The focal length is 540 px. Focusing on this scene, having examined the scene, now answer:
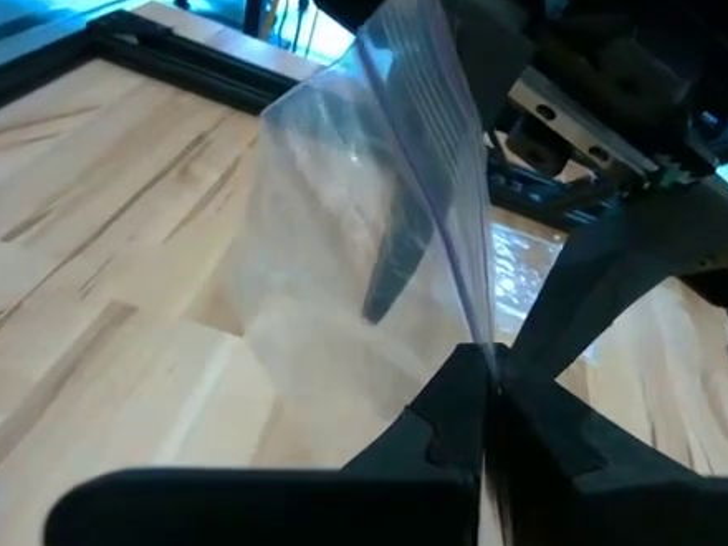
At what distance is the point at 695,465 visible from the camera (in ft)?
1.261

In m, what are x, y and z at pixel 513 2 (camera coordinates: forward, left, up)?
(0.134, -0.039, 0.070)

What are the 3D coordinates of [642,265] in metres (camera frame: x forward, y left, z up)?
(0.141, -0.077, 0.002)

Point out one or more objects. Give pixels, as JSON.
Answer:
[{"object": "clear plastic bag", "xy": [369, 220]}]

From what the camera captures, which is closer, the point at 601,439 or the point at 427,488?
the point at 427,488

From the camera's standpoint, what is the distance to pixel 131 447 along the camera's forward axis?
0.305m

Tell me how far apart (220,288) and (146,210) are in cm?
9.8

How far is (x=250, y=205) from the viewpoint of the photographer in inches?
18.62

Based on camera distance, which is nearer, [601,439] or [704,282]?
[601,439]

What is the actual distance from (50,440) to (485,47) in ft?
0.967

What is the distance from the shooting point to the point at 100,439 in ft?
0.998

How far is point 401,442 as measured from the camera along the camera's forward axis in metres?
0.064

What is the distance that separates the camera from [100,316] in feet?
1.181

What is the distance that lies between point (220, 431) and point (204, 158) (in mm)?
278

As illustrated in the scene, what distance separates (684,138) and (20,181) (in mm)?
453

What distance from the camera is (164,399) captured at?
1.080 feet

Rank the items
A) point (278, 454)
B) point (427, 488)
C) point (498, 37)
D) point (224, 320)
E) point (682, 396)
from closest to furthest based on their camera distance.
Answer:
point (427, 488) < point (498, 37) < point (278, 454) < point (224, 320) < point (682, 396)

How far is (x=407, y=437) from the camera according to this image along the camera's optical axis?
2.54 inches
